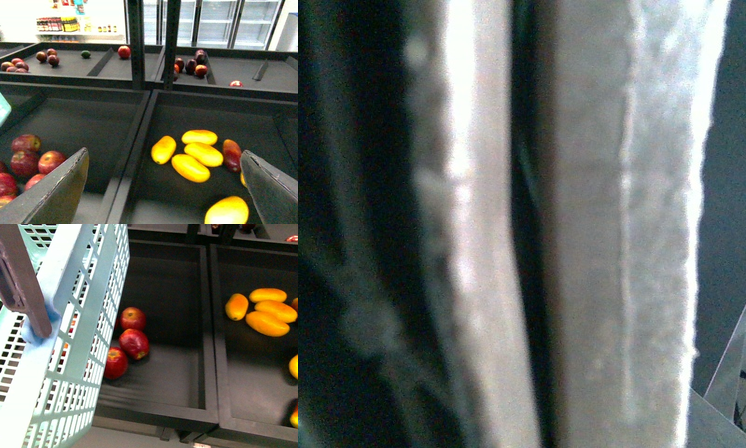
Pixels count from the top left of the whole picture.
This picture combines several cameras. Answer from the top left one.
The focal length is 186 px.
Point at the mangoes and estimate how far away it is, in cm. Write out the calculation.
Position in the image: (190, 168)
Opposite edges: (174, 155), (205, 180)
Size in the image = sqrt((205 - 174)^2 + (180 - 155)^2) = 40 px
Physical size ≈ 10.9 cm
Depth = focal length * physical size / size in the image = 186 * 10.9 / 40 = 50.7 cm
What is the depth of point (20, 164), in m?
0.512
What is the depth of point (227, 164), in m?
0.554
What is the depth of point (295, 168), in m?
0.574
